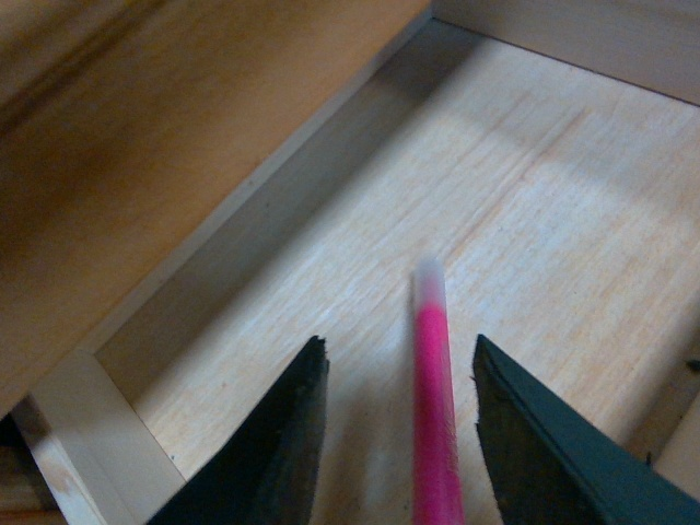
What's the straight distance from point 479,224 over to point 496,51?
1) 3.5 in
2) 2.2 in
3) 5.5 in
3
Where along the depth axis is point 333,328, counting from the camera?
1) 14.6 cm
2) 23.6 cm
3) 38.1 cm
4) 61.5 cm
2
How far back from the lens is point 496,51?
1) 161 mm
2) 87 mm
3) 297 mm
3
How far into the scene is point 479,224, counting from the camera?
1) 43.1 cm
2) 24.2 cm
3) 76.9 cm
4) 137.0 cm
2
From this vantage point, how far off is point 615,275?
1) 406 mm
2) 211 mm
2
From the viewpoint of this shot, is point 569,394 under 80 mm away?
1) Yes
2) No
2
